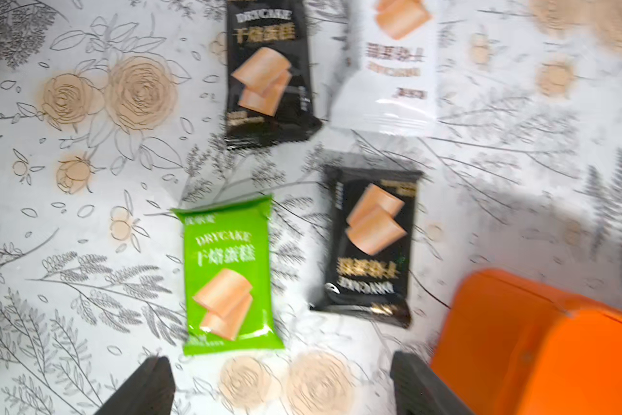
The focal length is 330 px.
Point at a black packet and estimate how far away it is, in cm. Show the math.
Pixel: (265, 4)
Endpoints: (227, 62), (309, 58)
Apparent span = sqrt((309 - 227)^2 + (62 - 58)^2) = 82 px
Actual span ≈ 4.2 cm
Depth = focal length * actual span / apparent span = 330 * 4.2 / 82 = 16.9 cm
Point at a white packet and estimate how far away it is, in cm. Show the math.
Pixel: (384, 101)
Endpoints: (349, 37), (437, 47)
Apparent span = sqrt((437 - 349)^2 + (47 - 37)^2) = 89 px
Actual span ≈ 4.6 cm
Depth = focal length * actual span / apparent span = 330 * 4.6 / 89 = 17.1 cm
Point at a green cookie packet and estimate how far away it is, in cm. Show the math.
Pixel: (226, 233)
Endpoints: (184, 279), (269, 272)
Apparent span = sqrt((269 - 184)^2 + (279 - 272)^2) = 85 px
Actual span ≈ 4.4 cm
Depth = focal length * actual span / apparent span = 330 * 4.4 / 85 = 17.1 cm
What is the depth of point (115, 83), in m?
0.18
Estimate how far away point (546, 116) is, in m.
0.18
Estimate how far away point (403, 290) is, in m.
0.17
